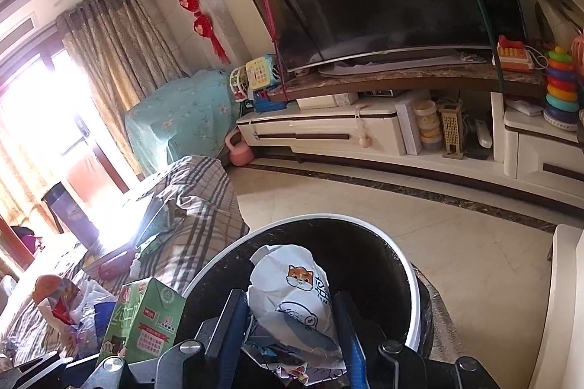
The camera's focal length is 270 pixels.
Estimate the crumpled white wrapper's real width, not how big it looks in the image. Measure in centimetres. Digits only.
3.1

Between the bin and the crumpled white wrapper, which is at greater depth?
bin

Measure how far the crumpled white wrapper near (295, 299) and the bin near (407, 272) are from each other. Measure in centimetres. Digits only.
8.9

